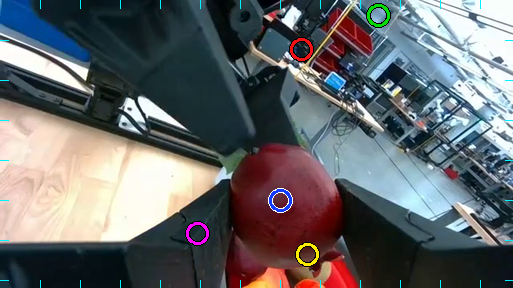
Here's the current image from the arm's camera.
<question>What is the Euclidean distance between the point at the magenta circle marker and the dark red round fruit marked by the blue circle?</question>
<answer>3.2 cm</answer>
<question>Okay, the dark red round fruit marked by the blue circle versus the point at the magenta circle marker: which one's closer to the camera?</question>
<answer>the point at the magenta circle marker</answer>
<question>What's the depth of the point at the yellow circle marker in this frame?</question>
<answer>8.8 cm</answer>
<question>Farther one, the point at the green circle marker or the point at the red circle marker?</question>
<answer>the point at the green circle marker</answer>
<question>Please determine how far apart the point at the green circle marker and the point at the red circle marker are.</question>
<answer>332.7 cm</answer>
